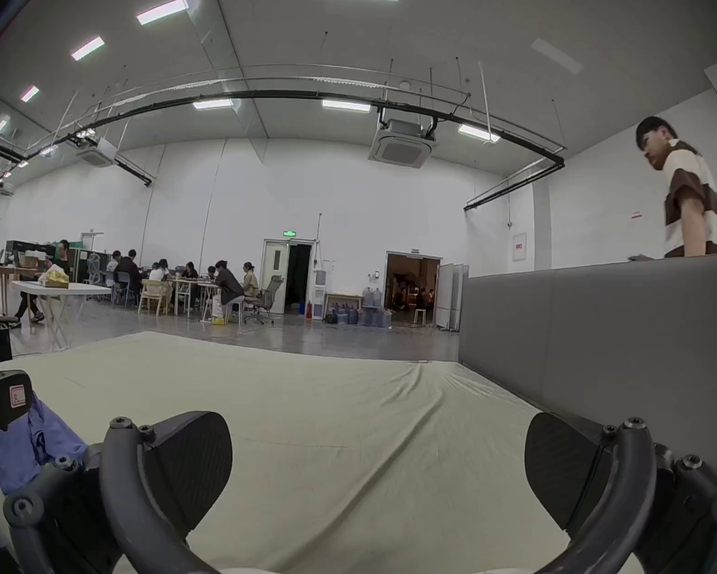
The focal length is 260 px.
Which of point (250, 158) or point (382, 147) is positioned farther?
point (250, 158)

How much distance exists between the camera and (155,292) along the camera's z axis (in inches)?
164.08

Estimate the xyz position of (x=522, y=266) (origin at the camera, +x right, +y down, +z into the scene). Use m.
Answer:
(5.005, -0.618, 6.945)

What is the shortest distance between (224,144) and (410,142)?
629.0cm

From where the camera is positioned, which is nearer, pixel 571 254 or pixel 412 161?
pixel 412 161

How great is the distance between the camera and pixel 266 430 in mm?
577

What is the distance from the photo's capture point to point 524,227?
6889mm

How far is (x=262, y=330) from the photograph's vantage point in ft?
14.955

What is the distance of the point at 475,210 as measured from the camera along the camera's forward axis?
24.701 ft

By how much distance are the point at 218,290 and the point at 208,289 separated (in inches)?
17.01

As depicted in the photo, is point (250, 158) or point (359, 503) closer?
point (359, 503)

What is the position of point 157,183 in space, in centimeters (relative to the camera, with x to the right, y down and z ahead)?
(-665.2, -333.8, 653.4)

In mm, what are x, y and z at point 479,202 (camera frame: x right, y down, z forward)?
(3420, -2418, 6651)

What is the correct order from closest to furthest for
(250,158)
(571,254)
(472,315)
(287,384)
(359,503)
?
1. (359,503)
2. (287,384)
3. (472,315)
4. (571,254)
5. (250,158)

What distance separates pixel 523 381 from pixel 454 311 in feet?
19.626

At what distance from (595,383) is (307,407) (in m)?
0.859

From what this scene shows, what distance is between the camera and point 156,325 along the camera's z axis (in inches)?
135.69

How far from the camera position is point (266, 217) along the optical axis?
6.916 m

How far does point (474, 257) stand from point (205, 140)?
9429mm

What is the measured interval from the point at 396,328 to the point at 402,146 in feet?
14.335

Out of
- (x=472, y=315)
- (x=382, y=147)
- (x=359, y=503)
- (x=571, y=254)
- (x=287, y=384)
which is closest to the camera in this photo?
(x=359, y=503)

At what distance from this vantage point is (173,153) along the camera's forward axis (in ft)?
21.615

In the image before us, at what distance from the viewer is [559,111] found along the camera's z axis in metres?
3.735
